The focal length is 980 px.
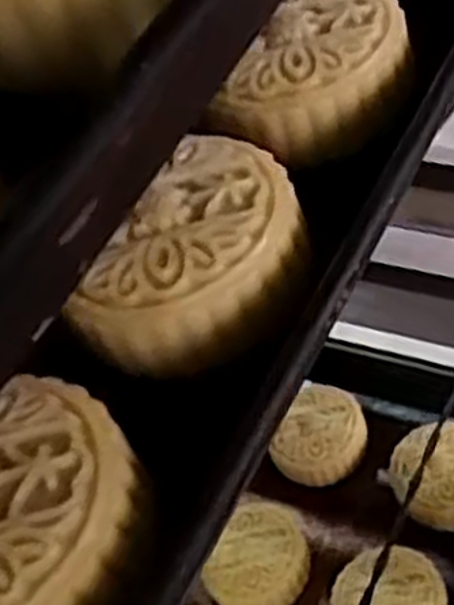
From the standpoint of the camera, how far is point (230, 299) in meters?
0.234

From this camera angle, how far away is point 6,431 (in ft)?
0.703

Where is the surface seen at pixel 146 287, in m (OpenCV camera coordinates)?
(-0.019, -0.004, 0.236)

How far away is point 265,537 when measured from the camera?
23.83 inches

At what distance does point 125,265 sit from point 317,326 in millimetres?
55

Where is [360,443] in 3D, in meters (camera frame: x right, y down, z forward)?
(0.090, 0.095, 0.653)

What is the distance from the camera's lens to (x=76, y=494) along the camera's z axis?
20.0cm

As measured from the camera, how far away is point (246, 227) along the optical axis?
238mm

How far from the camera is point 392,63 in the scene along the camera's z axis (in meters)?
0.276

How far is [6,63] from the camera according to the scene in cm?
17.0

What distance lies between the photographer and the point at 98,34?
16.7 centimetres

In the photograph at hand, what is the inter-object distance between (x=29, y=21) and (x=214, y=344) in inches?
3.87

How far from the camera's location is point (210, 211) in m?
0.244

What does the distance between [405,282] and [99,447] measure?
43.6cm

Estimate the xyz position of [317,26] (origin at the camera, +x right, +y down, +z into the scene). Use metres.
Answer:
(0.027, -0.082, 0.287)
